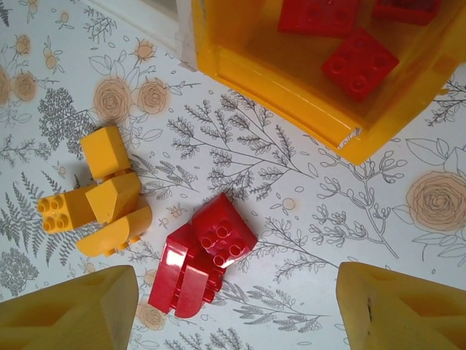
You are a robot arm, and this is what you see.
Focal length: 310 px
Which of the red lego at (321, 5) or the yellow lego at (104, 151) would a right-to-left scan of the image pass over second? the yellow lego
On the horizontal interval spanning the centers of the red lego at (321, 5) and the yellow lego at (104, 151), which end, left or right, is the red lego at (321, 5) at? right
Going from the top of the image toward the bottom, which do you get to later: the red lego at (321, 5) or the yellow lego at (104, 151)? the yellow lego
